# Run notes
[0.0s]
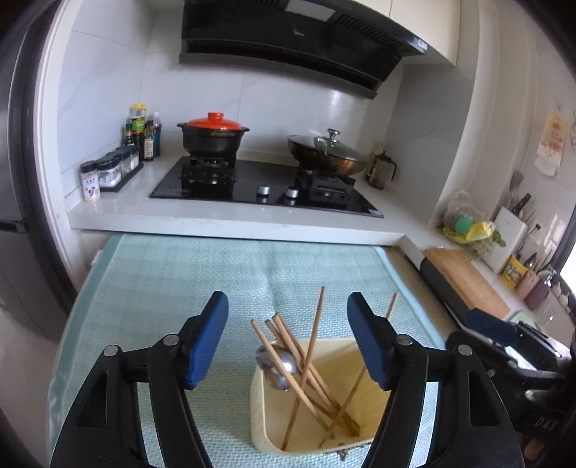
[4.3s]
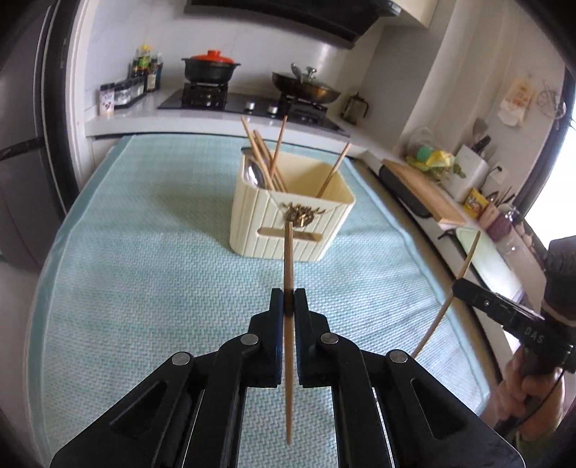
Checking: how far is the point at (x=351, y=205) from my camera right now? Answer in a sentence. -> The point at (x=351, y=205) sits 29.4 cm from the camera.
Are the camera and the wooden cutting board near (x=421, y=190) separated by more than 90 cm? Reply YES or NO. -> NO
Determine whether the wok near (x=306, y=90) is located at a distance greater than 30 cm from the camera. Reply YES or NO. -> YES
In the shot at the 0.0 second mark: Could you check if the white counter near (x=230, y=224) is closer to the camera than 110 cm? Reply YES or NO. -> YES
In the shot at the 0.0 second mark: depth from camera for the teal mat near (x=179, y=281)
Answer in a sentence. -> The scene depth at the teal mat near (x=179, y=281) is 40.1 cm.
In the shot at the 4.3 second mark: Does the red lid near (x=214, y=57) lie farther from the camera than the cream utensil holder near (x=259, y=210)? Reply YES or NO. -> YES
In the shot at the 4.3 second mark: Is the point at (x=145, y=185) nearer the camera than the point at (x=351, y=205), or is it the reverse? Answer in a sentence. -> The point at (x=145, y=185) and the point at (x=351, y=205) differ in depth, and the closer of them is the point at (x=351, y=205).
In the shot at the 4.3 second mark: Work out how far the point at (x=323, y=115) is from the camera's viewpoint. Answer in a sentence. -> The point at (x=323, y=115) appears at a camera distance of 87.6 cm.
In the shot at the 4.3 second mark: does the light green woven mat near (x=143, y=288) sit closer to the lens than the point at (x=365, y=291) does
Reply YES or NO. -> YES
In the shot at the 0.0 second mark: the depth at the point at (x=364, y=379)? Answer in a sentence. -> The depth of the point at (x=364, y=379) is 23.6 cm.
